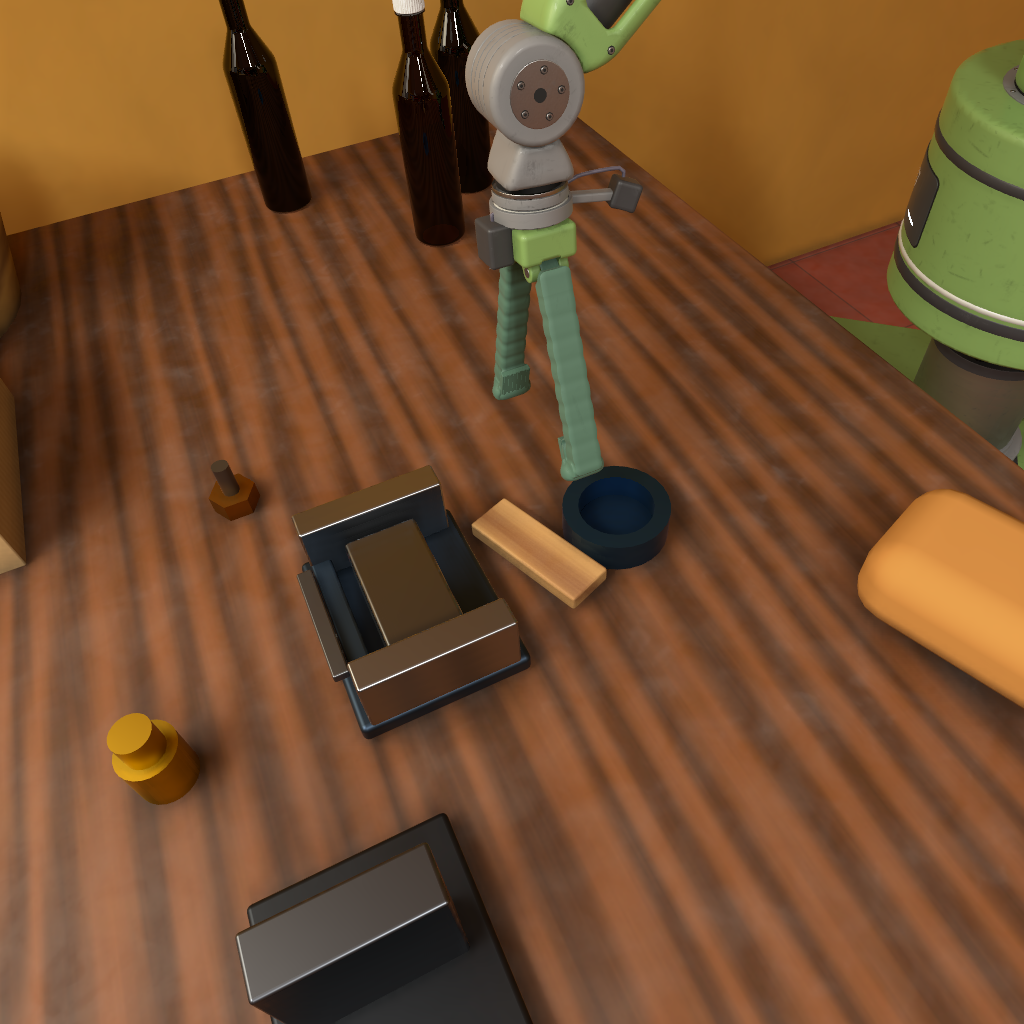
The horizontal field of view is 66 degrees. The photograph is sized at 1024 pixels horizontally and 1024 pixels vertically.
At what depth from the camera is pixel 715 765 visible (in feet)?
2.137

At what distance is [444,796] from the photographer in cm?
64.8

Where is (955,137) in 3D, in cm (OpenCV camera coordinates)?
(50.3, -42.5, 90.2)

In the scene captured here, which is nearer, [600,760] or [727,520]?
[600,760]

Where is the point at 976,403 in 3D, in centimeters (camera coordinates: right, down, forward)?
(66.0, -15.4, 112.9)

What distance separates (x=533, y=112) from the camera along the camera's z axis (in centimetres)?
58.4

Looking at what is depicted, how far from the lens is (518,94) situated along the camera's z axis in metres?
0.573

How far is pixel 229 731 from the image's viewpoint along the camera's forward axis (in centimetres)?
69.7

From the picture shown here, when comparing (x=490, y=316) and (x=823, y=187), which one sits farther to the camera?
(x=823, y=187)

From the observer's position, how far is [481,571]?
30.18 inches

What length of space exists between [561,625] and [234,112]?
132.1 centimetres

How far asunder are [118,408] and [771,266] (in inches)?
81.75

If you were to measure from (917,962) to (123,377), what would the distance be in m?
1.038

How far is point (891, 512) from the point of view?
31.90 inches

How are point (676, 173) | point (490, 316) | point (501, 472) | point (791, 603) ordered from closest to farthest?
point (791, 603)
point (501, 472)
point (490, 316)
point (676, 173)

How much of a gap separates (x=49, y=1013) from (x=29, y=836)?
0.458ft

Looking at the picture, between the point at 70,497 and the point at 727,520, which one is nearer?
the point at 727,520

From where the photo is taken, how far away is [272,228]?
4.094 feet

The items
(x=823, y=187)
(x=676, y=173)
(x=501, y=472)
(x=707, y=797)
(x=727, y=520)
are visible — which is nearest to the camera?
(x=707, y=797)

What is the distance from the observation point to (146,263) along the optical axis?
120.3 cm

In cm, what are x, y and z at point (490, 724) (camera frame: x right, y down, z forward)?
(-1.9, 18.4, 68.7)

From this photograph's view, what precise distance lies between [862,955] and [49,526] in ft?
2.834

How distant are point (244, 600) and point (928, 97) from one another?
2.454 metres
